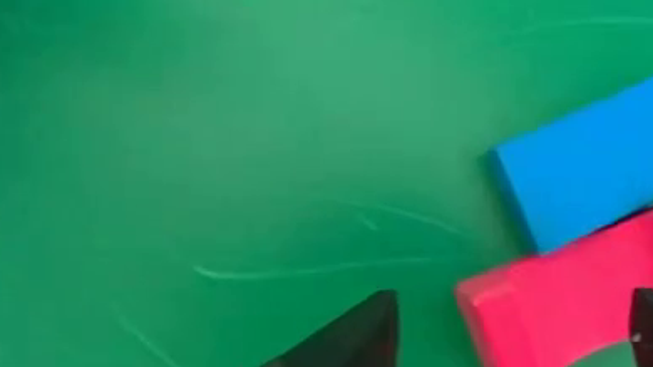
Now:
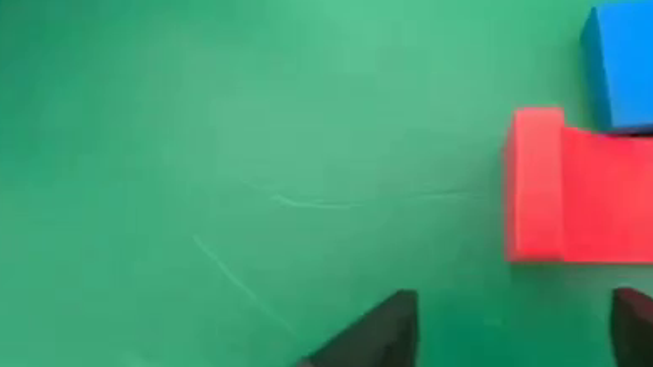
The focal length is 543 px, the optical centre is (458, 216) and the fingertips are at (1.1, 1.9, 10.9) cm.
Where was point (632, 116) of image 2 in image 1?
[554, 236]
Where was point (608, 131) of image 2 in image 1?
[538, 254]
